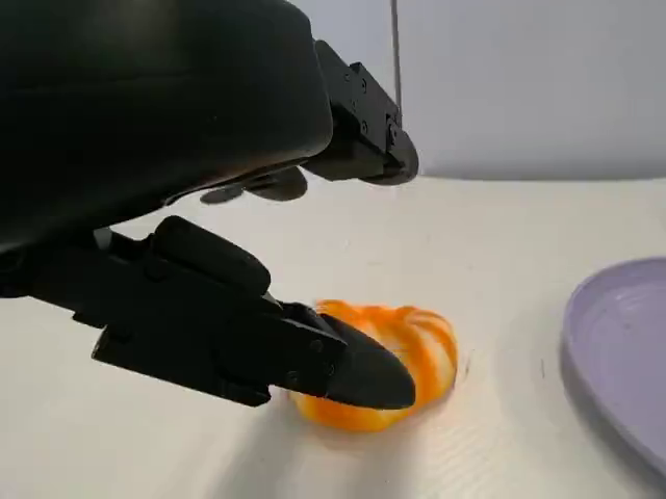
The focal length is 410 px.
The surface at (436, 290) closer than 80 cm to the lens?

yes

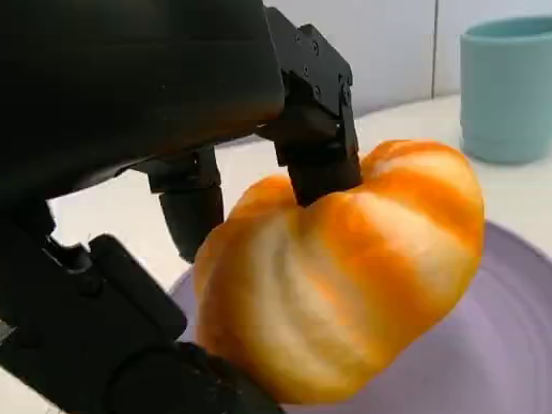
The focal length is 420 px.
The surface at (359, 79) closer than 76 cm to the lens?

yes

